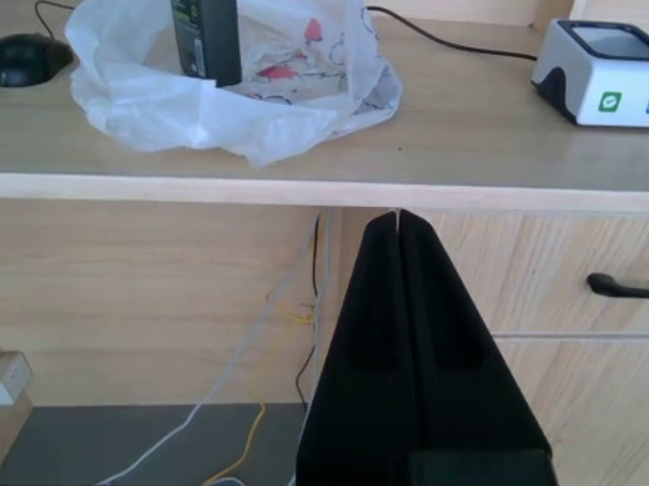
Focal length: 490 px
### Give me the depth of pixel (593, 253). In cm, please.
33.3 cm

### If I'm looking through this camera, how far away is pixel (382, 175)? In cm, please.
32.2 cm

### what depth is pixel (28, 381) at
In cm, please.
108.1 cm

